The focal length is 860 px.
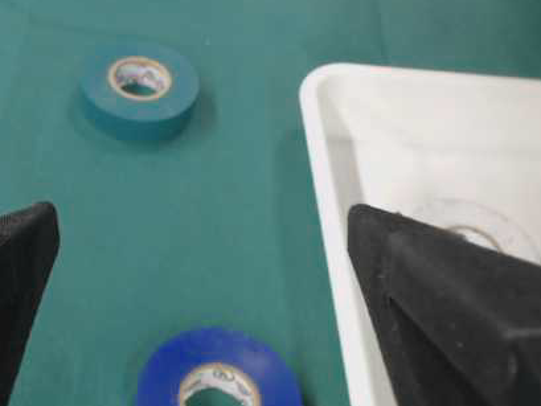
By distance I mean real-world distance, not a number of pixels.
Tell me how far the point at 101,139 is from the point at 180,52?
0.093 metres

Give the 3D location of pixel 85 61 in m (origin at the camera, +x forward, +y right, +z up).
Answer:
(0.511, -0.111, 0.085)

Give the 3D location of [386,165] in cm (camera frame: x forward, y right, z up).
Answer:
(50.8, 6.8, 2.2)

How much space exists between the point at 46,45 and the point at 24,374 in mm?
223

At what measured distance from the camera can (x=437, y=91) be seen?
508 mm

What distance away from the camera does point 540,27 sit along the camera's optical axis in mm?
631

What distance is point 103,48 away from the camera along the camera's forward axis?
499mm

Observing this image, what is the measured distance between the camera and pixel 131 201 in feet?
1.465

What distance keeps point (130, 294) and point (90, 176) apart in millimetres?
77

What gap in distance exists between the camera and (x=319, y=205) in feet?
1.410

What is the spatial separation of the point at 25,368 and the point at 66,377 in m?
0.018

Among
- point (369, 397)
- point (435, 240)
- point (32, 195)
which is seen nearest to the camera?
point (435, 240)

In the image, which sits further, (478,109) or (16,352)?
(478,109)

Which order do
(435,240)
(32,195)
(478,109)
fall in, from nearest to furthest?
1. (435,240)
2. (32,195)
3. (478,109)

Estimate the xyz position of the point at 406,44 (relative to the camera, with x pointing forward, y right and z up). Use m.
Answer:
(0.586, 0.092, 0.107)

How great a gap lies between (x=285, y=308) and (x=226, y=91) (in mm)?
156

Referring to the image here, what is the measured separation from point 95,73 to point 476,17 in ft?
0.953

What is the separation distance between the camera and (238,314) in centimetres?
41.4

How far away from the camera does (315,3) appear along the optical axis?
1.959 ft

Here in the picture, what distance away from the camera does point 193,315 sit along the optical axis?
409 mm

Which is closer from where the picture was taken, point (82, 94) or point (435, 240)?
point (435, 240)

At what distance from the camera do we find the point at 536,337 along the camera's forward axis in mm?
91

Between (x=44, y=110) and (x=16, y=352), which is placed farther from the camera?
(x=44, y=110)
